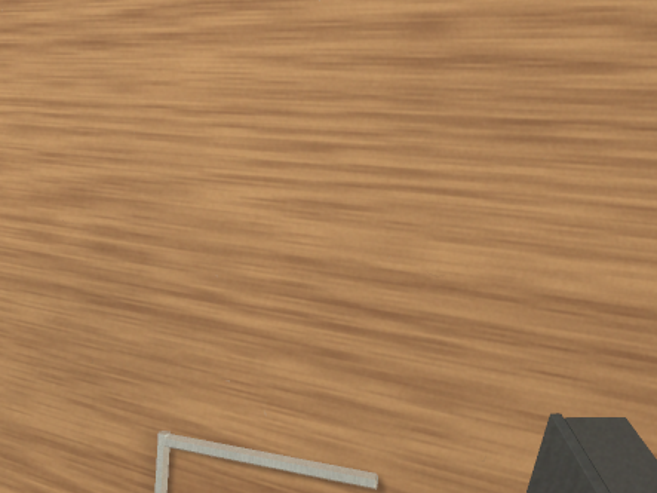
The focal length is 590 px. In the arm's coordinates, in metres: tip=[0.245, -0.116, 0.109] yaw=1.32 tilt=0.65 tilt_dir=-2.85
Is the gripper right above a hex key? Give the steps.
Hex key: pixel (251, 459)
Where the gripper would land if it went straight down: (371, 362)
Error right in the picture ≈ -0.043 m
Error up in the picture ≈ -0.036 m
Picture right, in the arm's axes = (cos(yaw), sin(yaw)) = (cos(1.32), sin(1.32)) = (0.248, 0.969)
Picture up, in the arm's axes = (-sin(yaw), cos(yaw)) = (-0.969, 0.248)
Move = error right × picture right + error up × picture up = -0.043 × (0.248, 0.969) + (-0.036) × (-0.969, 0.248) = (0.024, -0.051) m
New position = tip + move = (0.245, -0.116) + (0.024, -0.051) = (0.269, -0.167) m
Length of the move = √(0.024² + (-0.051)²) = 0.056 m
Lined up (within 0.02 m)? 0.056 ≥ 0.02, so no
